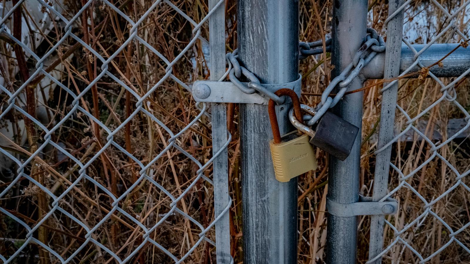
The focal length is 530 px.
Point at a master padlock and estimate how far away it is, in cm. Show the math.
Location: (289, 145)
Endpoints: (282, 89), (294, 176)
Apparent size = sqrt((294 - 282)^2 + (176 - 89)^2) = 88 px
Real size ≈ 10.6 cm
Depth = focal length * real size / apparent size = 530 * 10.6 / 88 = 63.8 cm
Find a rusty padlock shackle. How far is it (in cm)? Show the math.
Location: (273, 111)
Endpoints: (274, 143), (291, 89)
Apparent size = sqrt((291 - 274)^2 + (143 - 89)^2) = 57 px
Real size ≈ 6.7 cm
Depth = focal length * real size / apparent size = 530 * 6.7 / 57 = 62.3 cm
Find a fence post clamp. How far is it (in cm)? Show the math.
Location: (235, 92)
Endpoints: (191, 92), (300, 89)
Apparent size = sqrt((300 - 191)^2 + (92 - 89)^2) = 109 px
Real size ≈ 13.2 cm
Depth = focal length * real size / apparent size = 530 * 13.2 / 109 = 64.2 cm
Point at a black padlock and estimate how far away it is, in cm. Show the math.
Location: (329, 133)
Endpoints: (289, 112), (352, 145)
Apparent size = sqrt((352 - 289)^2 + (145 - 112)^2) = 71 px
Real size ≈ 8.5 cm
Depth = focal length * real size / apparent size = 530 * 8.5 / 71 = 63.5 cm
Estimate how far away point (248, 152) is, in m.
0.675
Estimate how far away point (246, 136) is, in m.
0.671
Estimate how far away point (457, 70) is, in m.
0.670
